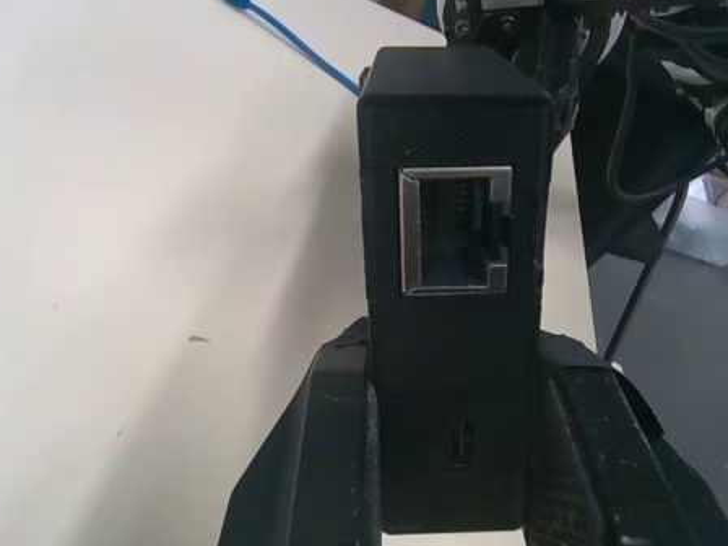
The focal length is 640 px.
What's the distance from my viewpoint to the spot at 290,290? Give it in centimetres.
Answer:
About 25.9cm
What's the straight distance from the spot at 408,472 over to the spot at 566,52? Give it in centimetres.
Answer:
About 16.7cm
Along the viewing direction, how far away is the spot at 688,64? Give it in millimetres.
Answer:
About 317mm
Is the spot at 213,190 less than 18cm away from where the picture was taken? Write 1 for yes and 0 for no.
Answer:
0
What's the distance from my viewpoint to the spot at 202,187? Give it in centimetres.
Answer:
About 29.3cm
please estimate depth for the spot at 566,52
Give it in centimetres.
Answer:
About 20.4cm
